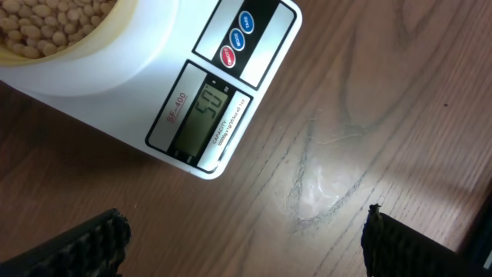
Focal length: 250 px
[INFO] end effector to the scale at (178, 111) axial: 9.9 centimeters.
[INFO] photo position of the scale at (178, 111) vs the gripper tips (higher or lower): Higher.
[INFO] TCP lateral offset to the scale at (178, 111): Left: 4.9 centimeters.
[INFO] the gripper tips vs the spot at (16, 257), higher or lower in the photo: Higher.
